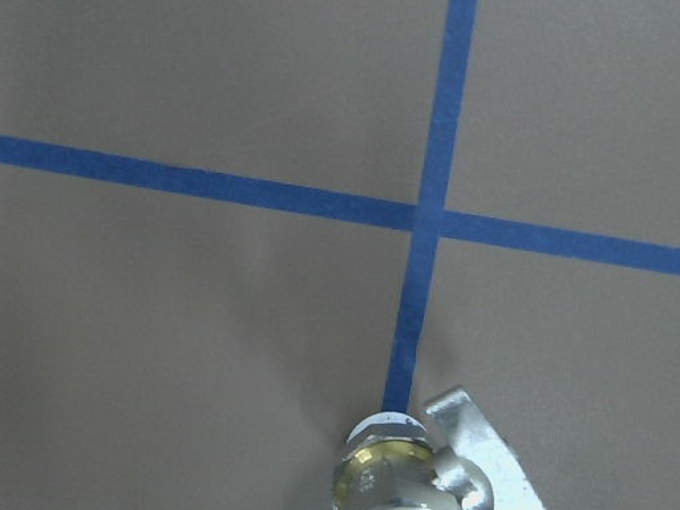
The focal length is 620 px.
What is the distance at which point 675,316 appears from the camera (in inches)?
8.79

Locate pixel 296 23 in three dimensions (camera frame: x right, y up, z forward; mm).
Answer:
(-15, 81, 217)

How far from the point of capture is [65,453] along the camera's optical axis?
23.9 cm

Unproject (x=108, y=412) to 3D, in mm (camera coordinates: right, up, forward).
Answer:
(-88, -60, 236)

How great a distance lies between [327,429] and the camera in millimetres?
233

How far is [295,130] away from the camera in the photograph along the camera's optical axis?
22.1cm

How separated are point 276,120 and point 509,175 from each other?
86mm

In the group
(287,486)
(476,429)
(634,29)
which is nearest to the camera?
(476,429)

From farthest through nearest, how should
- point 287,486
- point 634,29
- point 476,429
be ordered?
point 287,486 → point 634,29 → point 476,429

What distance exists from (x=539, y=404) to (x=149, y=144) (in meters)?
0.173

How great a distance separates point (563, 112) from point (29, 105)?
19.0 cm

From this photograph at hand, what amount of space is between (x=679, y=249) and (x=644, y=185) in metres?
0.027

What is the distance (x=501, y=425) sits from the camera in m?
0.231

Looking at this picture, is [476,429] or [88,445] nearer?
[476,429]

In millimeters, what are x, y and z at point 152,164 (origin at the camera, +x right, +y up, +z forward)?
(-67, 33, 225)

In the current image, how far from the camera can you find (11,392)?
9.32 inches

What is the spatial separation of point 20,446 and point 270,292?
0.114m

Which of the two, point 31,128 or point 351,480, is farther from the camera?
point 31,128

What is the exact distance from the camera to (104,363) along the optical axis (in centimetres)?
23.4

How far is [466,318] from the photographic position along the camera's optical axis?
22.7 cm

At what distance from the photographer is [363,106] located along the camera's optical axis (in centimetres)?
21.9

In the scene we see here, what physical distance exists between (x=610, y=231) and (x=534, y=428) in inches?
3.10

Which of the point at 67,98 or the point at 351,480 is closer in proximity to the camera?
the point at 351,480
